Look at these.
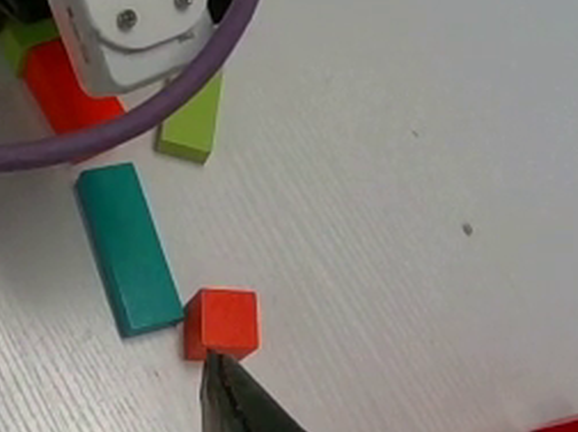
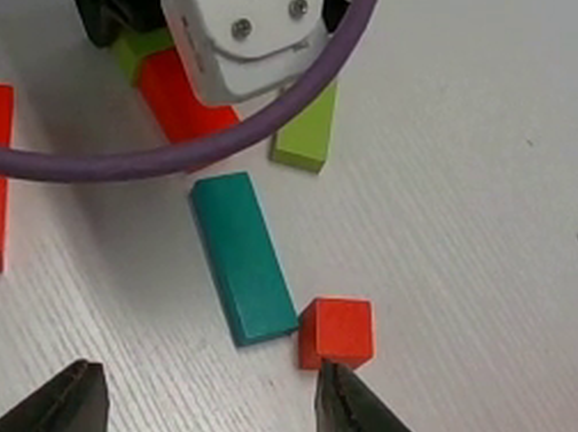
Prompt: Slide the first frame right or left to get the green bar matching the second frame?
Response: Right.

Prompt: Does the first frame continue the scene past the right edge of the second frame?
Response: Yes.

